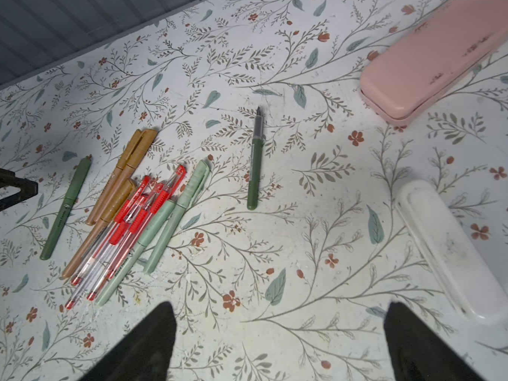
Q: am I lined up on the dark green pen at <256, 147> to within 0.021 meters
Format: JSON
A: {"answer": false}
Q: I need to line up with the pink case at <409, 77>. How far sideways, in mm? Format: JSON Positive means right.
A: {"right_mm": 123}
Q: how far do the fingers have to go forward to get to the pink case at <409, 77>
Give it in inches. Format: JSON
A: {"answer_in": 8.0}
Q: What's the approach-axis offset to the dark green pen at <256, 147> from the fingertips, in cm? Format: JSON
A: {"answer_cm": 22.0}
